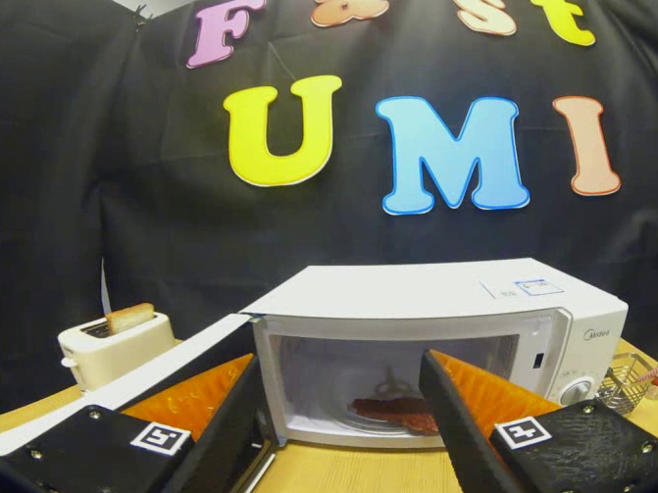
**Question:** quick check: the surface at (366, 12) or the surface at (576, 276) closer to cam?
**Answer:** the surface at (576, 276)

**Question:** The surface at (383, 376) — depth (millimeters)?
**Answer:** 453 mm

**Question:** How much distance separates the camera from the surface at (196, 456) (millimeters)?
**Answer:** 66 mm

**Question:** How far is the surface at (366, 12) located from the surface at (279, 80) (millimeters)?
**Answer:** 356 mm

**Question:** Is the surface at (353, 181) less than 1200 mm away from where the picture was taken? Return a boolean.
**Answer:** true

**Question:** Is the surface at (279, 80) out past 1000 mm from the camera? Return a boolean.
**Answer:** false

